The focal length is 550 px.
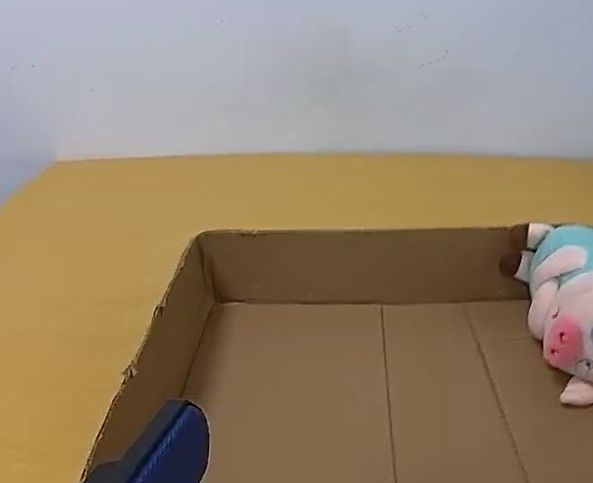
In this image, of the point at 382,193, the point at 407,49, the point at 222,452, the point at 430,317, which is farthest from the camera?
the point at 407,49

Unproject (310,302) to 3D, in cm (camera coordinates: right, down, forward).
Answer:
(1.3, 6.0, 54.5)

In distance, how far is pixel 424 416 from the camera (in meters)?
0.396

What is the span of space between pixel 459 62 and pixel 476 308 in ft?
1.849

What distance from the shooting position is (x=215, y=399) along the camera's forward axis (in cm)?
42.7

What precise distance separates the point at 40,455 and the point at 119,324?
177 millimetres

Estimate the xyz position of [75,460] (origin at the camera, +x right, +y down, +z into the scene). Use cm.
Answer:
(-17.6, 16.0, 37.5)

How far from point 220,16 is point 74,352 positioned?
25.12 inches

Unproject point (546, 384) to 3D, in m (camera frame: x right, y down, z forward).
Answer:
(0.201, 0.120, 0.409)

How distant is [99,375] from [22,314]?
0.160m

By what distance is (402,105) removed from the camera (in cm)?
95.6

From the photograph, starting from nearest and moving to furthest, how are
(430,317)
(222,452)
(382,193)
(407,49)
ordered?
(222,452), (430,317), (382,193), (407,49)

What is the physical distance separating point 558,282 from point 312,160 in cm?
59.6

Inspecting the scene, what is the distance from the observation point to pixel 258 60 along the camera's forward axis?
936mm

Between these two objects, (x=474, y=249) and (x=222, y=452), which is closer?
(x=222, y=452)

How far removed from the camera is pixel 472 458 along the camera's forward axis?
35.4 cm

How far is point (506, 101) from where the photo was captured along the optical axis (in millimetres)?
938

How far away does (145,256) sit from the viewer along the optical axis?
662 millimetres

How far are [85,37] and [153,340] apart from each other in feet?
2.486

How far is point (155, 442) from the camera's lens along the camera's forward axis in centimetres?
9.5

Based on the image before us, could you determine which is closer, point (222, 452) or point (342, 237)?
point (222, 452)

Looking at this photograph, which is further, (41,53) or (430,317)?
(41,53)

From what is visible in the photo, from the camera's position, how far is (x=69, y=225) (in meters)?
0.754
